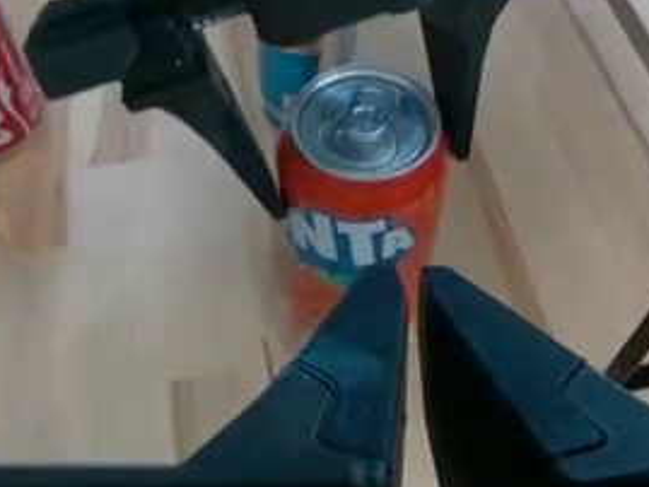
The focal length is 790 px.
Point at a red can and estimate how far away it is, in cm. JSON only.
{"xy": [360, 143], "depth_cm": 27.5}
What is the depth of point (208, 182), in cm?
41.4
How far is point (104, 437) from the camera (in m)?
0.33
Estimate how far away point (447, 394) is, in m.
0.09
